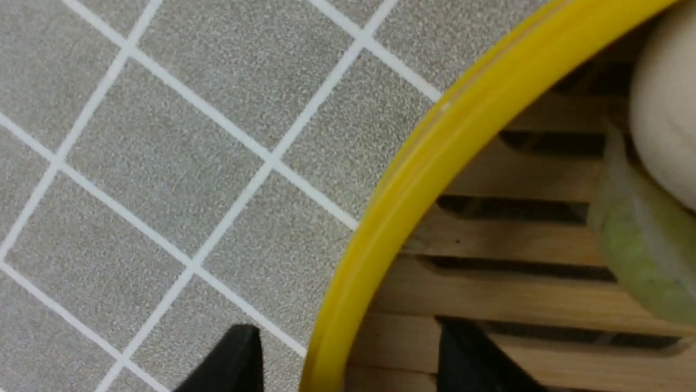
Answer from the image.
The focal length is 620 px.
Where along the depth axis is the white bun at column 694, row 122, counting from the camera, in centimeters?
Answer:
9.0
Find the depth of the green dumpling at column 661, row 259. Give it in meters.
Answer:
0.113
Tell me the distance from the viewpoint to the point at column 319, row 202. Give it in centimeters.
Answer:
16.7
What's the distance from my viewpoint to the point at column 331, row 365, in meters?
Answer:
0.112
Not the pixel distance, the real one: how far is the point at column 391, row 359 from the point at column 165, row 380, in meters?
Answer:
0.081
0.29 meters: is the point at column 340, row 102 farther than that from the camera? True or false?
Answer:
false
